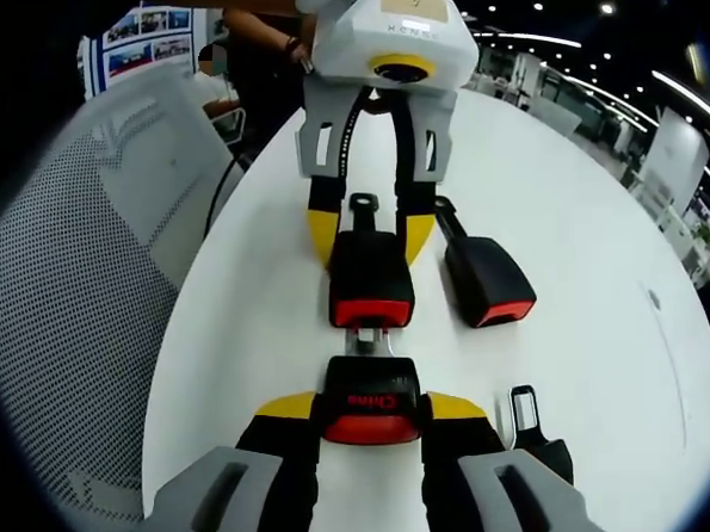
The estimated depth of point [550, 233] from the camera is 0.251 m.
A straight line from point [550, 233] to point [531, 270] would be 0.099 m long.
Taking point [403, 261] as the reference, point [349, 209] is farther away by 0.077 m.
The camera sees point [464, 325] at a depth of 0.168 m.
The distance separating point [403, 261] and point [289, 123] is roughly 0.426 m.
